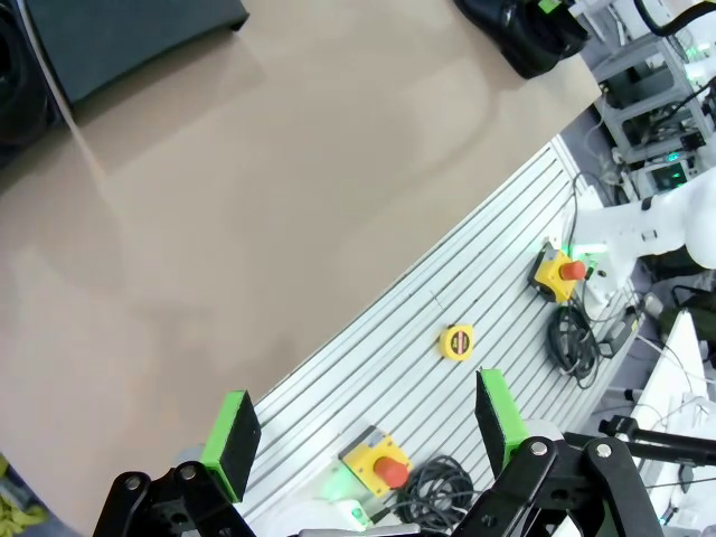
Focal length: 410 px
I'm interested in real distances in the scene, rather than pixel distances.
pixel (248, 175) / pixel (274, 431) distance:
35.7 cm
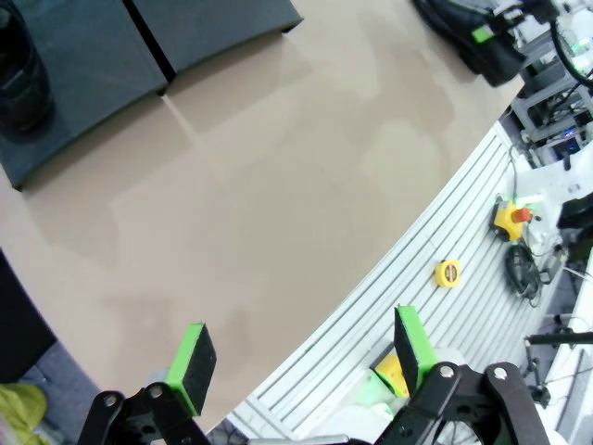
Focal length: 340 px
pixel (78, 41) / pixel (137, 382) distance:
40.1 cm
